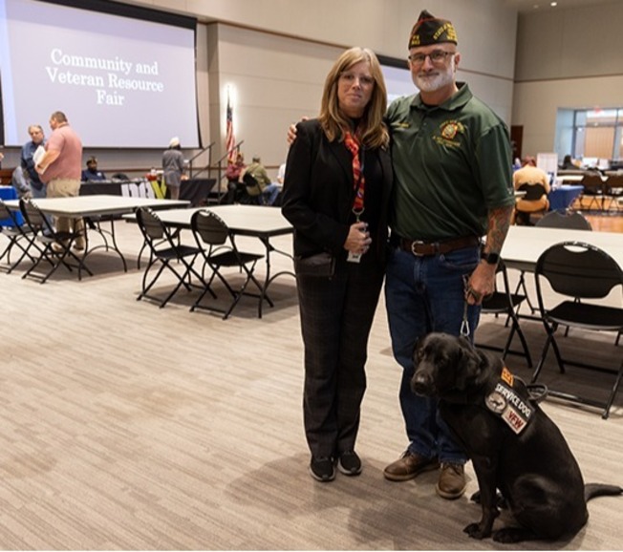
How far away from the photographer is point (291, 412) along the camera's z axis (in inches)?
132

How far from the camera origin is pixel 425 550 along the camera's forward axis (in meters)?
2.19

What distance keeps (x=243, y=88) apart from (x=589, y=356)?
10.9m

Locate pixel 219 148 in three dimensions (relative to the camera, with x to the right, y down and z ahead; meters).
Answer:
(-1.91, -2.64, 13.70)

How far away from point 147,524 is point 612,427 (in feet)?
7.20

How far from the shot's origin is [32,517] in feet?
7.91

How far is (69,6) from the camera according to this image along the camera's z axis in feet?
35.9

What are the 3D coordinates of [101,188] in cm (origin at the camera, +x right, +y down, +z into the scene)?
(-331, -138, 1045)

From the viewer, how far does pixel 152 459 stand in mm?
2857

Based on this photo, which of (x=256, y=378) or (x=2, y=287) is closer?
(x=256, y=378)

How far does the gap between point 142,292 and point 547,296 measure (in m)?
3.60

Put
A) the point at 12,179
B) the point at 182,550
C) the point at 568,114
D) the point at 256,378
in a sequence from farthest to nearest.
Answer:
the point at 568,114 > the point at 12,179 > the point at 256,378 > the point at 182,550

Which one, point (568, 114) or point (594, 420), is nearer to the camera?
point (594, 420)

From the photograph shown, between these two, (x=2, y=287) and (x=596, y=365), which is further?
(x=2, y=287)

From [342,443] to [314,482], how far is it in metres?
0.19

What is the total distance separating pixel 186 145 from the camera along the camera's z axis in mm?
13242

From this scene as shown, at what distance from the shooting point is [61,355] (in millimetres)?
4270

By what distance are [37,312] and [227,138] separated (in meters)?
8.85

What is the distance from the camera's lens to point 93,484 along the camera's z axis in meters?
2.64

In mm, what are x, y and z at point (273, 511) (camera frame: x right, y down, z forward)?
(-139, 868, 2438)

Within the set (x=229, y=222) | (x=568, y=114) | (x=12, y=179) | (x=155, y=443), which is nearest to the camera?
(x=155, y=443)

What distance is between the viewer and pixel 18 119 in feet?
34.8

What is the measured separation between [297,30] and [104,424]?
41.3ft
